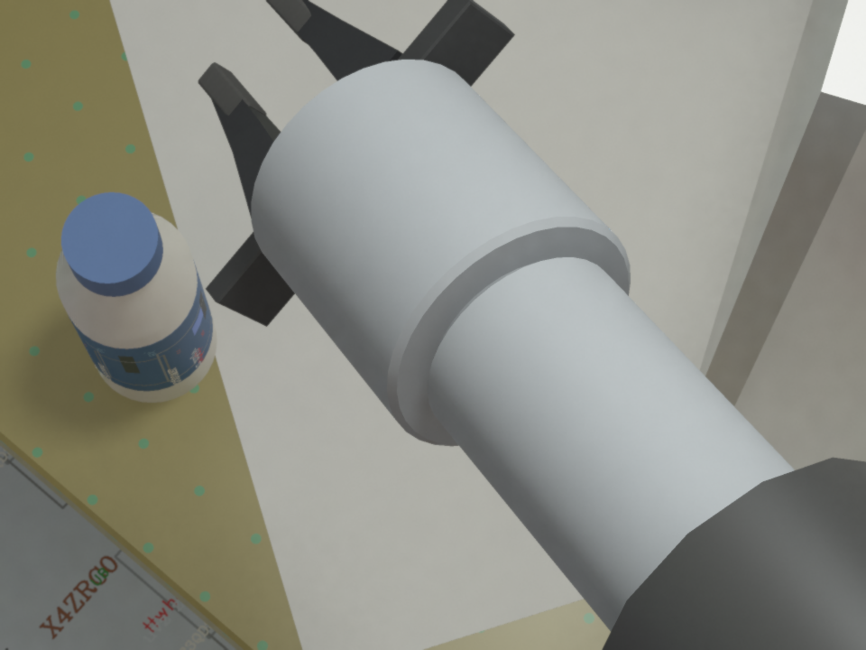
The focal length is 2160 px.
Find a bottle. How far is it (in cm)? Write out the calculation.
Pixel: (135, 298)
Endpoints: (74, 327), (195, 266)
Span in the image = √((195 − 74)² + (327 − 266)²) = 136 px
True span ≈ 4.3 cm
Depth = focal length × true span / span in the image = 2160 × 4.3 / 136 = 68.3 cm
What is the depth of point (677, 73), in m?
0.804
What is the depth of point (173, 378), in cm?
74.6
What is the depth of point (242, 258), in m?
0.476
